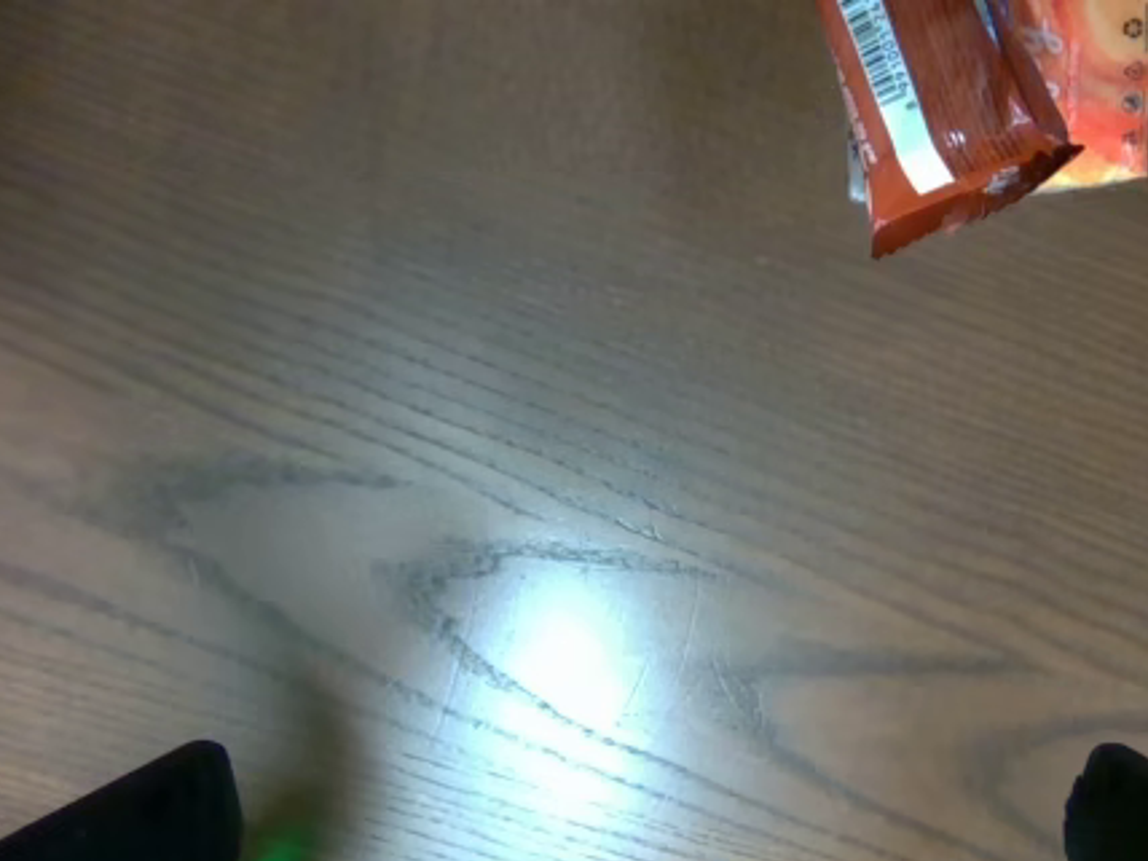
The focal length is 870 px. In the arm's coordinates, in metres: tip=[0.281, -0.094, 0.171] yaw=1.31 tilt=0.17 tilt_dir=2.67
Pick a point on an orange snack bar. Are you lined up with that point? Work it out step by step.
Orange snack bar: pixel (956, 122)
Spot straight below the gripper: (626, 425)
Error right in the image ≈ 0.073 m
Error up in the image ≈ 0.083 m
Image right, in the arm's axes = (cos(yaw), sin(yaw)) = (cos(1.31), sin(1.31)) = (0.258, 0.966)
Image up, in the arm's axes = (-sin(yaw), cos(yaw)) = (-0.966, 0.258)
Move = error right * image right + error up * image up = 0.073 * (0.258, 0.966) + 0.083 * (-0.966, 0.258) = (-0.061, 0.092) m
Target = tip + move = (0.281, -0.094) + (-0.061, 0.092) = (0.220, -0.002) m
Distance to move = sqrt((-0.061)^2 + 0.092^2) = 0.110 m
Lined up (within 0.02 m)? 0.110 >= 0.02, so no
